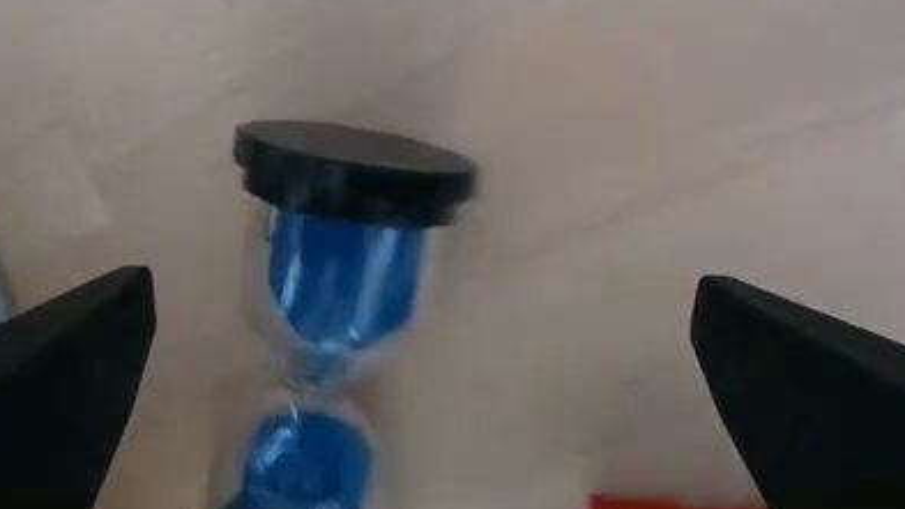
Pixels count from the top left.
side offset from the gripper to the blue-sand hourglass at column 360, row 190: 0.8 centimetres to the left
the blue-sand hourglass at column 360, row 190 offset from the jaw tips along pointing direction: 2.1 centimetres
